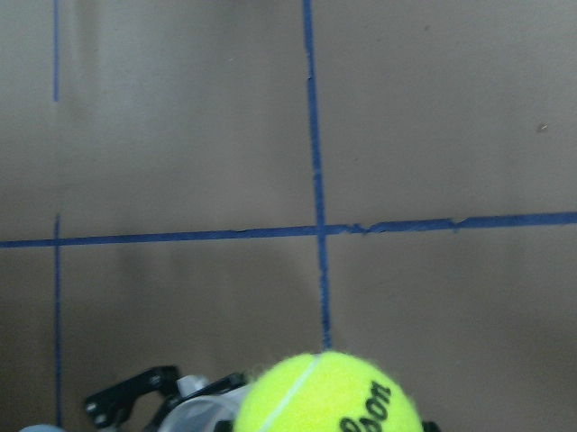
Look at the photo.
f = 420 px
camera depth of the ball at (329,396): 125 mm
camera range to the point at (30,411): 601 mm
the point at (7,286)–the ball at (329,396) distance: 677 mm
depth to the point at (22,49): 644 mm
